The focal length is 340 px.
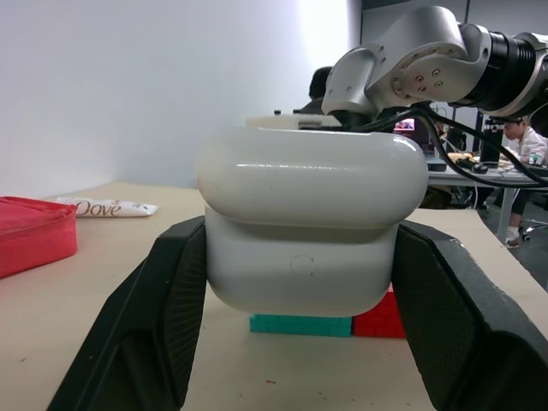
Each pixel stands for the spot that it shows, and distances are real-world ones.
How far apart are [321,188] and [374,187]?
0.038ft

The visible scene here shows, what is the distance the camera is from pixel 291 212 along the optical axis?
0.248ft

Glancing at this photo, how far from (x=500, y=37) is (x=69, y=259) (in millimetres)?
482

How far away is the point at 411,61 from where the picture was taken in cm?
24.6

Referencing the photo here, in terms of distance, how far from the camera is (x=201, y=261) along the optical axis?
0.09m

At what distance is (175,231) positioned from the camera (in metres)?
0.08

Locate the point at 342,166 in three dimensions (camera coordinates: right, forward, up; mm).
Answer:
(15, 74, 9)

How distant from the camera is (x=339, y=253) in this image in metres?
0.08

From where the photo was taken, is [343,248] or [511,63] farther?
[511,63]

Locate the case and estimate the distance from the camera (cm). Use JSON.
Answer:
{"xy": [308, 223], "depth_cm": 7.8}

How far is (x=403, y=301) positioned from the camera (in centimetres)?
8.5

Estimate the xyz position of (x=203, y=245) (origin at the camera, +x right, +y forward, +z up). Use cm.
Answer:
(-1.8, 8.7, -1.0)

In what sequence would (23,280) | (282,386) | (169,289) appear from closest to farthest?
(169,289)
(282,386)
(23,280)

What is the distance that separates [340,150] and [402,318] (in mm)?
47

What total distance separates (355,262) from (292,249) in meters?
0.02

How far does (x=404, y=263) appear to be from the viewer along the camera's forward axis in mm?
85

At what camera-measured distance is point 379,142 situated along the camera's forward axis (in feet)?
0.25

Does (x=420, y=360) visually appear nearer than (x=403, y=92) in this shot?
Yes
